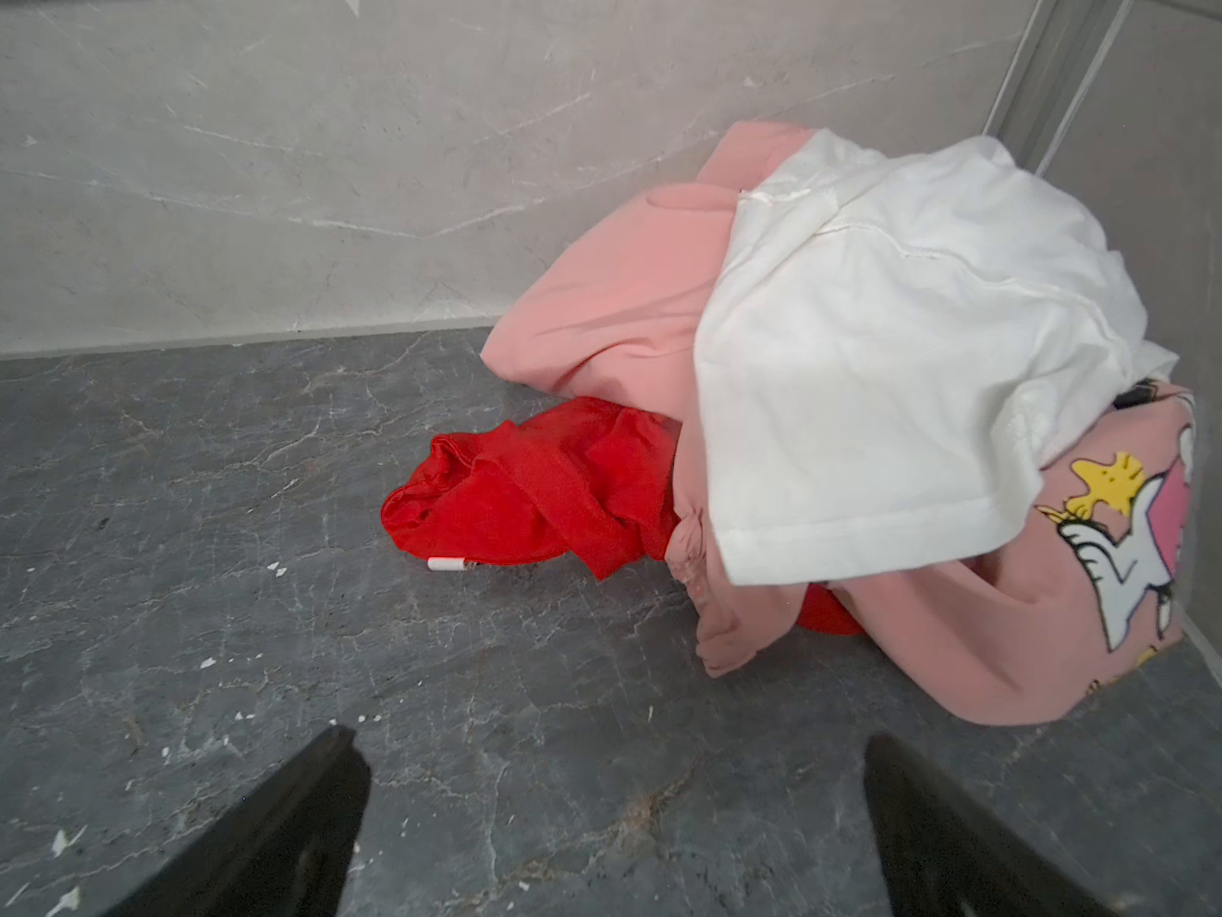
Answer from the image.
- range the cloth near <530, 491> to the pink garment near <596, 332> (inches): 3.8
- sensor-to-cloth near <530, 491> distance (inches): 10.4
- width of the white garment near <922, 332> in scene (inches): 8.0
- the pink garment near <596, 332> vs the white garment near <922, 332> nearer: white garment
